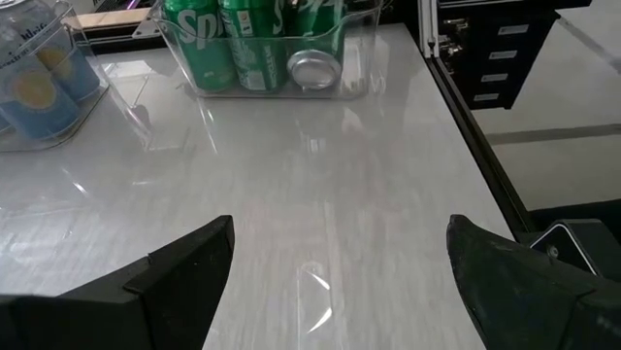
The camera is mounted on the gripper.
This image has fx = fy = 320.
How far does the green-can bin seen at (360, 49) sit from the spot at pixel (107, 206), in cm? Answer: 31.9 cm
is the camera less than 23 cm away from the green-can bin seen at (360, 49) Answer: No
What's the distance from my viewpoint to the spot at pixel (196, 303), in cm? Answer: 8.1 cm
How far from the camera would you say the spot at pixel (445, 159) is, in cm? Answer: 31.0 cm
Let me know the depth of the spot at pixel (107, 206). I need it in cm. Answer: 30.9 cm
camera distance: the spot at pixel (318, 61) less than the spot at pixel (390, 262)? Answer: No
